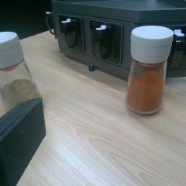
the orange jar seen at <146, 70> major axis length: 14.2 centimetres
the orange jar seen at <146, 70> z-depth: 24.9 centimetres
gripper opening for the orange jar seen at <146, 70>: 5.3 centimetres
